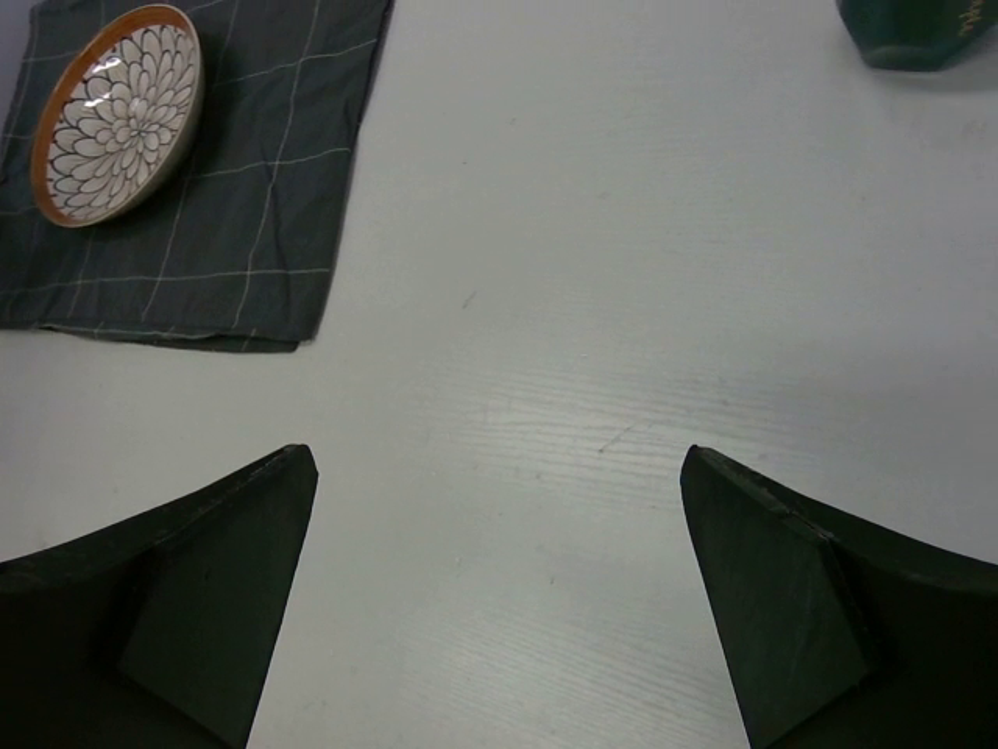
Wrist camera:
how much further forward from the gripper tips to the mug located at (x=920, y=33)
19.8 cm
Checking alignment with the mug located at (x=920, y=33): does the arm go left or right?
Right
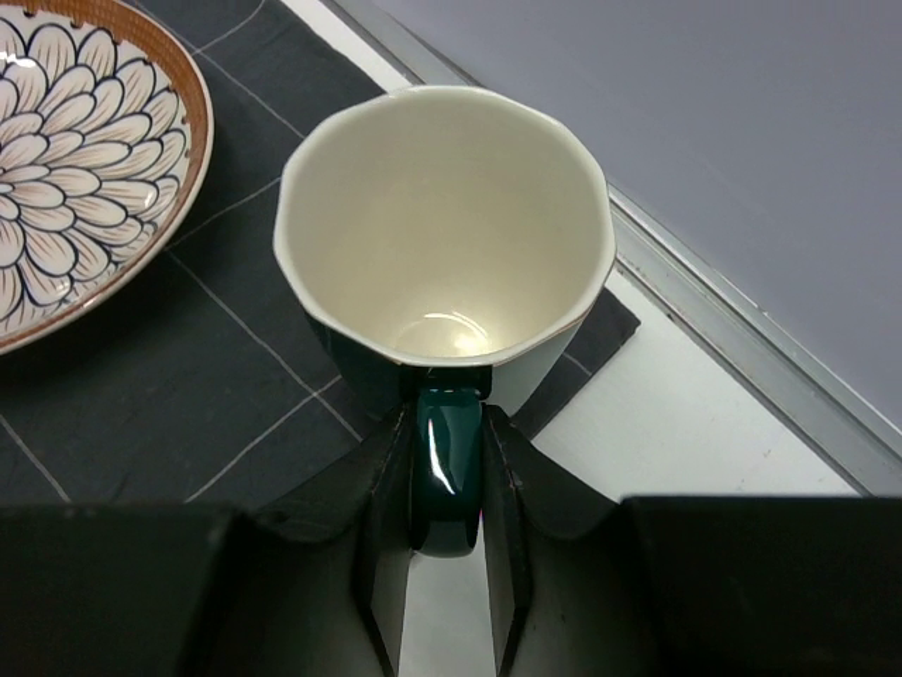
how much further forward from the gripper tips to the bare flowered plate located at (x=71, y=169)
13.6 cm
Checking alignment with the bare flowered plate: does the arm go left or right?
Left
